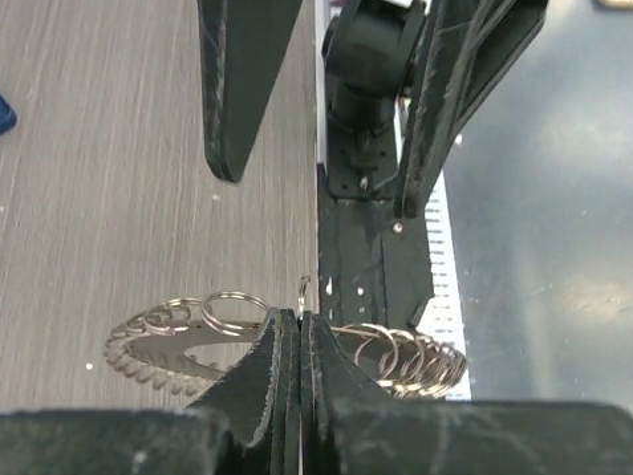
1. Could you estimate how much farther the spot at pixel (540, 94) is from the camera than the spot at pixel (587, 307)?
4.1 inches
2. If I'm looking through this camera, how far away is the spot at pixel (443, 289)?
18.8 inches
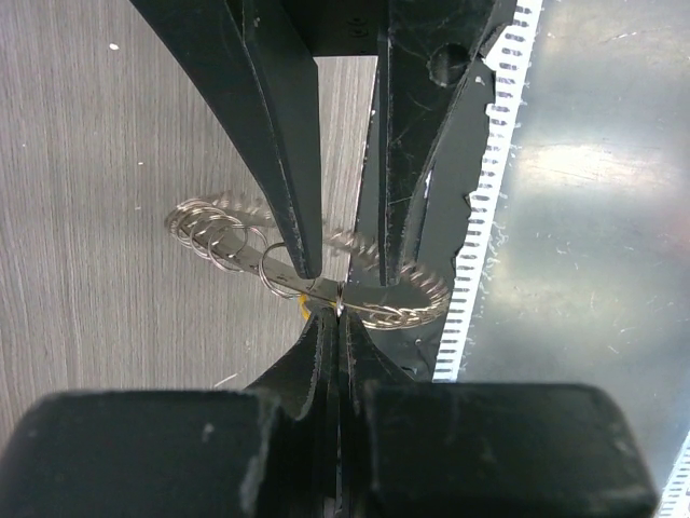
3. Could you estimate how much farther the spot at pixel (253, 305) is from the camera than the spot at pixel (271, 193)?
9.8 inches
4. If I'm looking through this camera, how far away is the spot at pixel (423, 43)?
3.2 inches
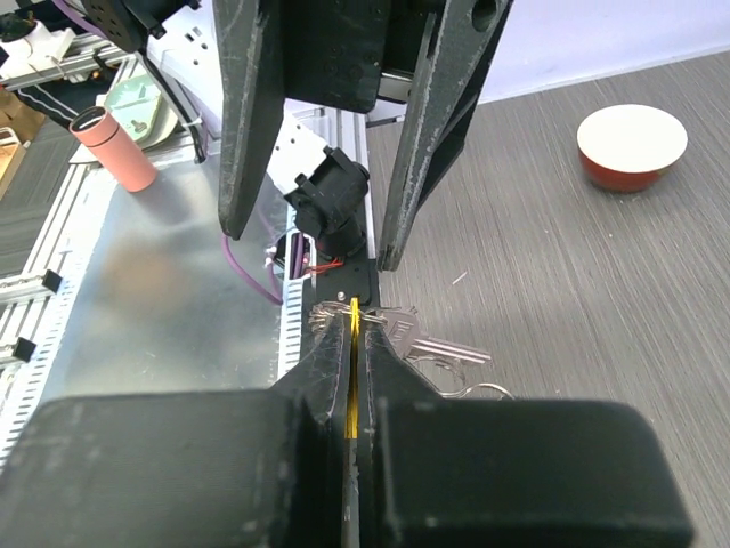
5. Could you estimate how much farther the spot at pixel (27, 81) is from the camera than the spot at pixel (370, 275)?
21.0 inches
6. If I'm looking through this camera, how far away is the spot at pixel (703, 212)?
20.3 inches
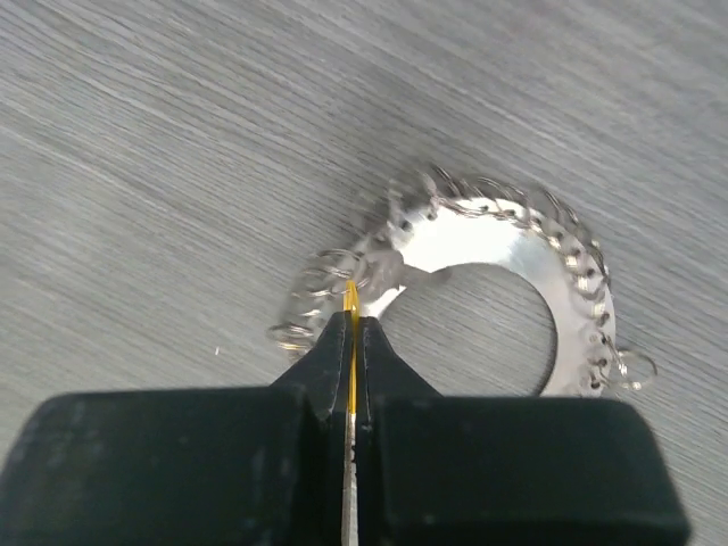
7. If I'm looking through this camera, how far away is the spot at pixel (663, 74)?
7.1 inches
